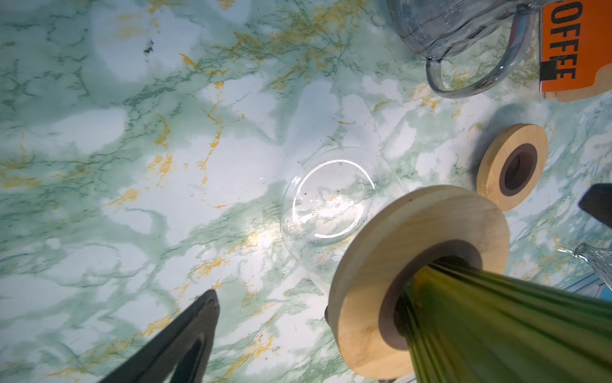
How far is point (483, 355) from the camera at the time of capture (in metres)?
0.062

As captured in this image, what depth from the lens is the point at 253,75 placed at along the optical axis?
0.159 meters

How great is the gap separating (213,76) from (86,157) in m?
0.097

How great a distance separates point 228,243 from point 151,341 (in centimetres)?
13.3

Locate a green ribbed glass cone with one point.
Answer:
(496, 325)

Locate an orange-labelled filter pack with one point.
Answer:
(576, 42)

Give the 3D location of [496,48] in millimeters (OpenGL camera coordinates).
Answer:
(184, 125, -222)

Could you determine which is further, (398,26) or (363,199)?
(363,199)

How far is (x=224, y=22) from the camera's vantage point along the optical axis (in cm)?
14.4

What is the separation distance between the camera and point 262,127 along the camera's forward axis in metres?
0.172

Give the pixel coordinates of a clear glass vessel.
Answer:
(331,199)

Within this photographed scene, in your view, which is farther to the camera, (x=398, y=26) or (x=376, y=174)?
(x=376, y=174)

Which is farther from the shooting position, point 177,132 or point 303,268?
point 303,268

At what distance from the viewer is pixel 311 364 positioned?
27.9cm

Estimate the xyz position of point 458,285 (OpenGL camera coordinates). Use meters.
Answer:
(0.052, -0.038, -0.080)

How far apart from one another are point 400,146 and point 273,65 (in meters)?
0.140

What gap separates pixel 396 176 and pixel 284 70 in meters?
0.149

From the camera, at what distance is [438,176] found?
250mm

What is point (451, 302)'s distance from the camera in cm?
7.8

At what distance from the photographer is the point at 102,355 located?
7.33 inches
